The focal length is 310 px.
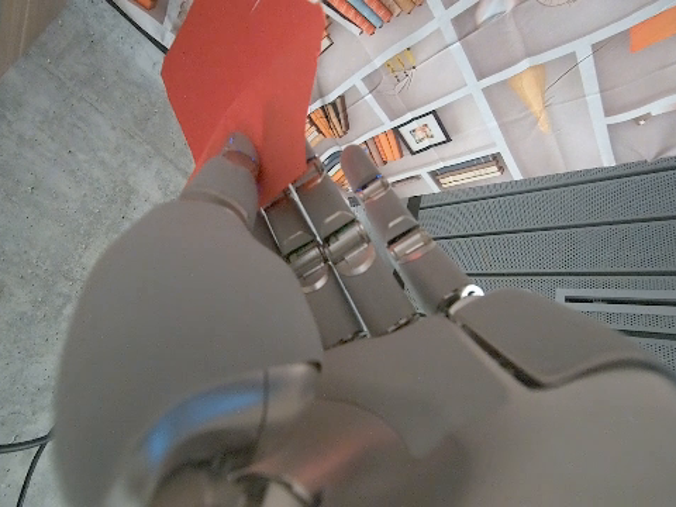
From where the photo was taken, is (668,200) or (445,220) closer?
(668,200)

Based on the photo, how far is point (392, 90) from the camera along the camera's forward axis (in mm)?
687

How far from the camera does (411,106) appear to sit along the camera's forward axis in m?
0.707

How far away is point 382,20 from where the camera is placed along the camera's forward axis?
0.570m

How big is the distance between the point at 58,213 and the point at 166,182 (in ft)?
0.816

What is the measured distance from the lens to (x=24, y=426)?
0.569 metres

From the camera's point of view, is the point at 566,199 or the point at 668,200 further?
the point at 566,199

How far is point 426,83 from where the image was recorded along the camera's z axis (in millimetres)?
651

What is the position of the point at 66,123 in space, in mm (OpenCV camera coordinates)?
(-601, -265, 647)

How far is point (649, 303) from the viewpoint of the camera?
3.719 ft

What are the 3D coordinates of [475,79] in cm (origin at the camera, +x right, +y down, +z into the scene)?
(25.0, -29.5, 61.4)

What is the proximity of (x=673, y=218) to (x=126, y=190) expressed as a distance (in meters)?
1.731

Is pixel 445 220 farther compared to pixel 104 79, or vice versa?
pixel 445 220

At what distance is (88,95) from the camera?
68.0 centimetres

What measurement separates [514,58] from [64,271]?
953mm

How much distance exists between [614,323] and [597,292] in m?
0.109

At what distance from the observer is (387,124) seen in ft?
2.525
